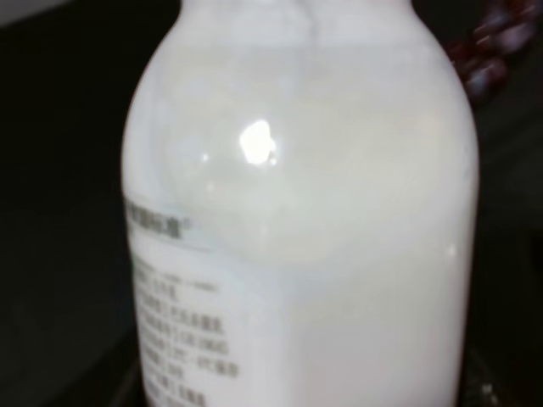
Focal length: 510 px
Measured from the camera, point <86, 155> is 0.385 m away.
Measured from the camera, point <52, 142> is 0.387 m away.
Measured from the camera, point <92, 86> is 0.403 m away.
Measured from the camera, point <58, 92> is 0.400 m away.
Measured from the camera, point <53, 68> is 0.407 m away.
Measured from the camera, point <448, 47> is 0.418 m away.
